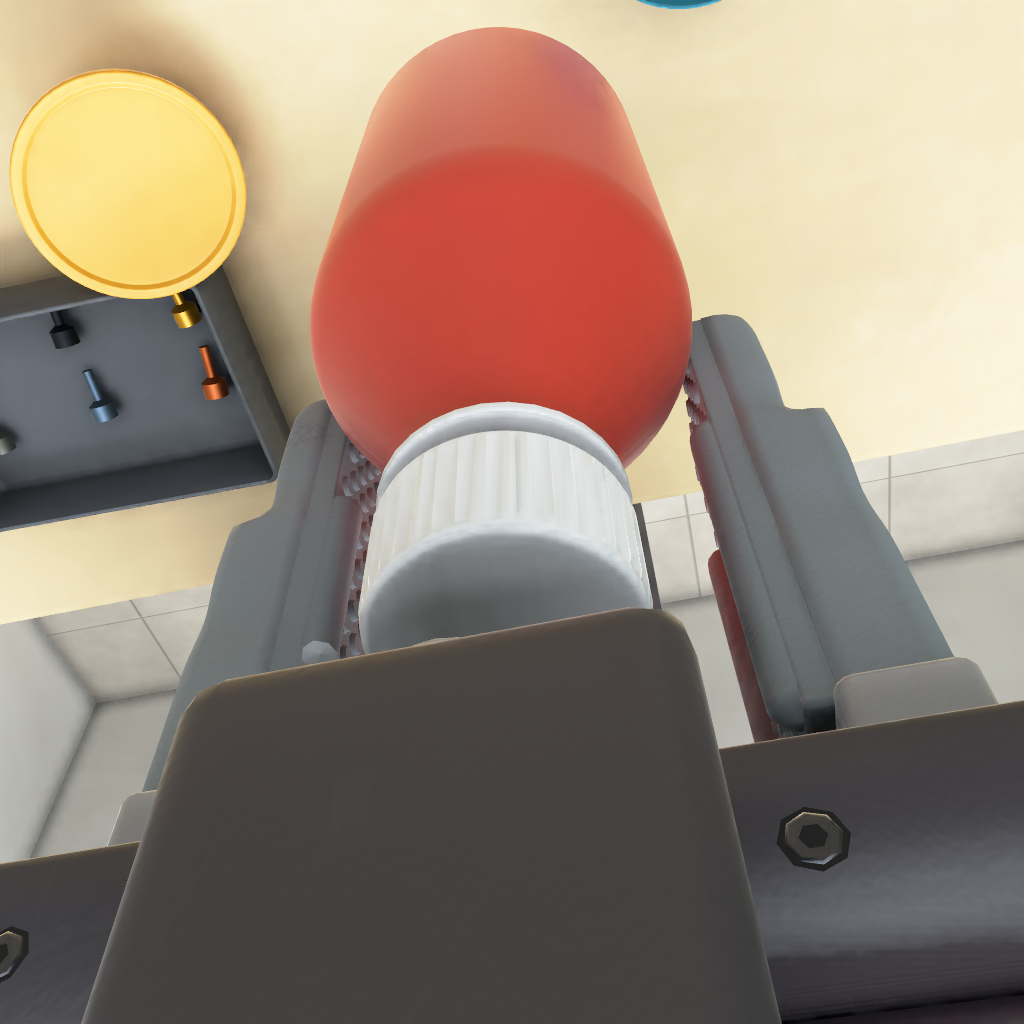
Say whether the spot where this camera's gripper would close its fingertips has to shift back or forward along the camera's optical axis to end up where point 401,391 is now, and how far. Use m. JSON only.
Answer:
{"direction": "back", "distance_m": 0.046}

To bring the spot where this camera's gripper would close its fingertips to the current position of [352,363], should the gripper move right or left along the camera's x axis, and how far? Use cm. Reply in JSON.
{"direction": "left", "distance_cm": 2.3}

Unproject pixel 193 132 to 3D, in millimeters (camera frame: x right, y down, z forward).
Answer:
(-150, -179, 457)

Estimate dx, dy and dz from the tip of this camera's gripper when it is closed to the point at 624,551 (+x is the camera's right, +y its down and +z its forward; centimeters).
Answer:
(0.7, 1.7, -7.0)

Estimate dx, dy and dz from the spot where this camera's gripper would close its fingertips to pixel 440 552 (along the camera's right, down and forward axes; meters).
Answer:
(-0.010, 0.017, -0.073)

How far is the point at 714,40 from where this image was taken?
1.539 feet

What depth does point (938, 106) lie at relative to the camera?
489 mm

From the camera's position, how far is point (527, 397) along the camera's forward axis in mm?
105

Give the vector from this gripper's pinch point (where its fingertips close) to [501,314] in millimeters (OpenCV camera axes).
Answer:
(-5, -9, -48)

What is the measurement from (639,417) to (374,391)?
0.033 m

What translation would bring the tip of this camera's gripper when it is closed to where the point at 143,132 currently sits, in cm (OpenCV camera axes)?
(-17.4, -16.3, 29.2)

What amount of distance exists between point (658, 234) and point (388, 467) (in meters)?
0.050

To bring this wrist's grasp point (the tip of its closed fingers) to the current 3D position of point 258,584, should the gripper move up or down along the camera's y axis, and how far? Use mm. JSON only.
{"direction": "down", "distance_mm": 22}

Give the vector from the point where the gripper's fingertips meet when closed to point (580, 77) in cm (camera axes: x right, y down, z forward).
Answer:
(0.8, -5.9, 0.4)

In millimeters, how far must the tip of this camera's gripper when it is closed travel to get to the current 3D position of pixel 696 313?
424

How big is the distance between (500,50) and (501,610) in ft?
0.367

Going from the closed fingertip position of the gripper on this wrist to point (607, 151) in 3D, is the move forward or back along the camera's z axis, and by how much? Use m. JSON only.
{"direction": "back", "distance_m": 0.024}

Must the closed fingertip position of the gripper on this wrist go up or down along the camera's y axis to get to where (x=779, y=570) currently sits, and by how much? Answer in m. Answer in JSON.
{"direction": "down", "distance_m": 0.019}

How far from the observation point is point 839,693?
86mm

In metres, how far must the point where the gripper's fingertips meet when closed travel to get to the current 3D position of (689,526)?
1.612
